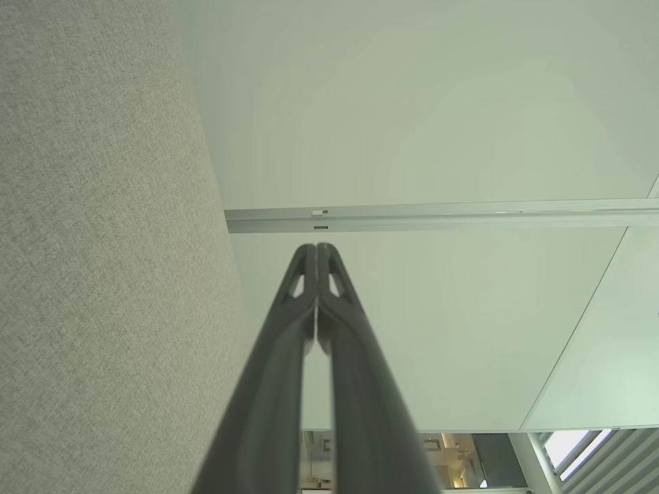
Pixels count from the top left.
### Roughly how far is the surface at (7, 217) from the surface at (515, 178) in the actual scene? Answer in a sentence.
The distance from the surface at (7, 217) to the surface at (515, 178) is 0.799m.

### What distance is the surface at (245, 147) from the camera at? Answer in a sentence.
Along the camera's viewing axis, the surface at (245, 147) is 0.694m out.

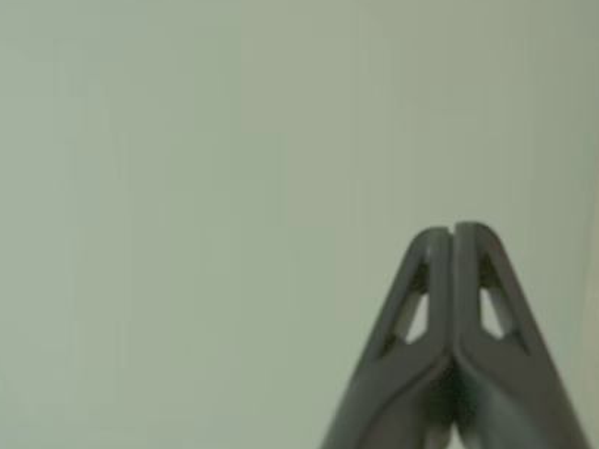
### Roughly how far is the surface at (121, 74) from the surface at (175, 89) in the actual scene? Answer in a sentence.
The distance from the surface at (121, 74) to the surface at (175, 89) is 0.042m.

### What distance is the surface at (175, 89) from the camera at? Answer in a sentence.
Along the camera's viewing axis, the surface at (175, 89) is 0.584m out.

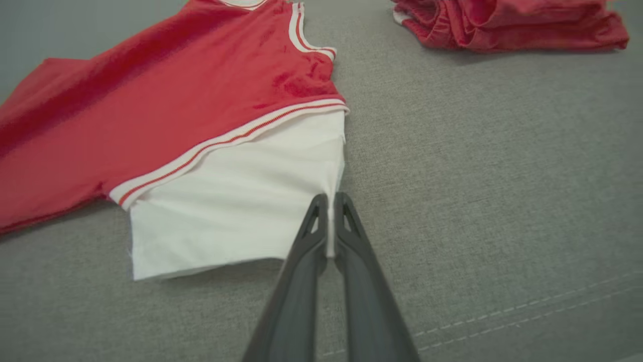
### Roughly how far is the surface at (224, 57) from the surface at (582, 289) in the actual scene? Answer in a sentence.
The distance from the surface at (224, 57) to the surface at (582, 289) is 0.311m.

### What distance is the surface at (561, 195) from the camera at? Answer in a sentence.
Along the camera's viewing axis, the surface at (561, 195) is 0.134m out.

